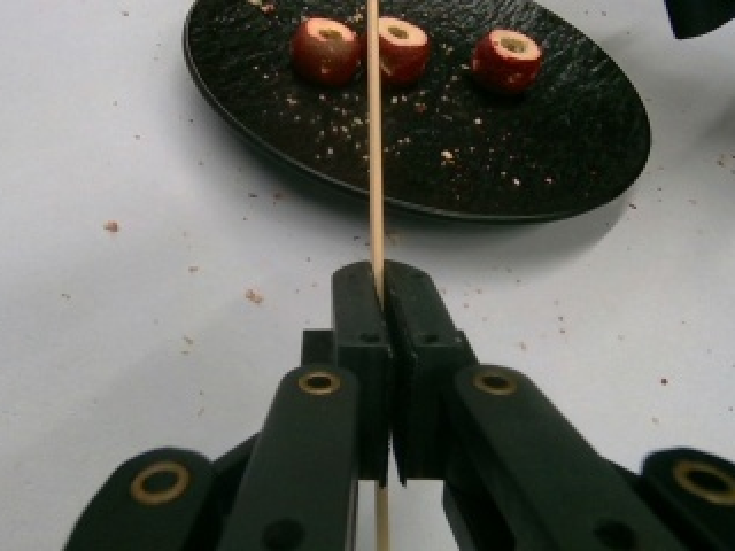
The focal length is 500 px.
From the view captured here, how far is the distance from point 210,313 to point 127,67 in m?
0.136

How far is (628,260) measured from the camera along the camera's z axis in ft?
0.676

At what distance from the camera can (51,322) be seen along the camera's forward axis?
0.445ft

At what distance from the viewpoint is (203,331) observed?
0.145 metres

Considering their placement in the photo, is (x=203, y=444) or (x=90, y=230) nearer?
(x=203, y=444)

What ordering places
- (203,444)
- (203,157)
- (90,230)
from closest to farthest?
1. (203,444)
2. (90,230)
3. (203,157)

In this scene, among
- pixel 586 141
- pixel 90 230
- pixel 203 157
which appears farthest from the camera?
pixel 586 141

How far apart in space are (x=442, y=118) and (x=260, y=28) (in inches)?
3.70

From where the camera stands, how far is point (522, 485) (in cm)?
5.3

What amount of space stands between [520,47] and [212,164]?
0.515 ft

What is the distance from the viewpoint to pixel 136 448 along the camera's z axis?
121 mm

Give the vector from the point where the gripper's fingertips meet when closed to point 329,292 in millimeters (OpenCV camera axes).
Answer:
(-12, -2, 50)

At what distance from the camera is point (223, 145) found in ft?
0.642

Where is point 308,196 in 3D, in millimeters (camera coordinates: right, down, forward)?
(-23, -30, 189)

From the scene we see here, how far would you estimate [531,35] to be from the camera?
0.276 m

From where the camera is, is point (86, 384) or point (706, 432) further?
point (706, 432)

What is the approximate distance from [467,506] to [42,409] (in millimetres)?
110

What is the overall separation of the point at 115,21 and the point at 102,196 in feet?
0.398

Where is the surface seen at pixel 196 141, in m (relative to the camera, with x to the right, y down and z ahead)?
(-0.069, -0.054, 0.194)

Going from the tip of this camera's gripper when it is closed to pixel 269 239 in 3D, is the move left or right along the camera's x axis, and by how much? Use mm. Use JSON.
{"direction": "left", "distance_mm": 34}

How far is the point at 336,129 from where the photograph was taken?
0.197 meters

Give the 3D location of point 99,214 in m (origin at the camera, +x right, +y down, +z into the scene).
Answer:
(-0.091, -0.021, 0.162)

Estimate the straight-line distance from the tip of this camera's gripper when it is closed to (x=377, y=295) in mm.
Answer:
19

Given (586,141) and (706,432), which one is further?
(586,141)

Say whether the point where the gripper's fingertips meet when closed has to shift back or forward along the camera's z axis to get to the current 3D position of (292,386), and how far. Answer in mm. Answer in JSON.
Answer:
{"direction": "back", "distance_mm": 44}

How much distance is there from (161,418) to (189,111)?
13.4 cm

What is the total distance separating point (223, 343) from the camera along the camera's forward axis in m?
0.144
